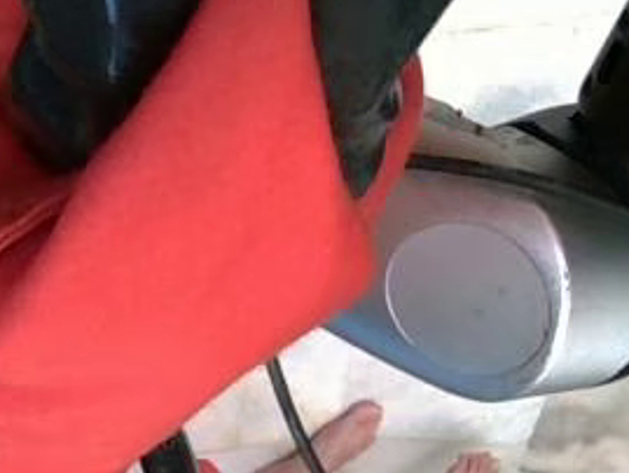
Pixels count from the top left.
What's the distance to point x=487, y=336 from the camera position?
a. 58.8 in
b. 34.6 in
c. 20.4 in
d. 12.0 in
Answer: d.
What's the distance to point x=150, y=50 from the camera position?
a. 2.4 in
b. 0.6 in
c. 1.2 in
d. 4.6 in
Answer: a.
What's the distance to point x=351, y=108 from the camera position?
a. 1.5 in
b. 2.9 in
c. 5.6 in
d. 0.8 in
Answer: b.
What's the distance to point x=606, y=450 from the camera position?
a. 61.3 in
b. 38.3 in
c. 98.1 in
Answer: a.
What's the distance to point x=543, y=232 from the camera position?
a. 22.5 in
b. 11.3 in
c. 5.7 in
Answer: b.
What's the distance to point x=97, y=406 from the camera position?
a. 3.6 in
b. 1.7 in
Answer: a.
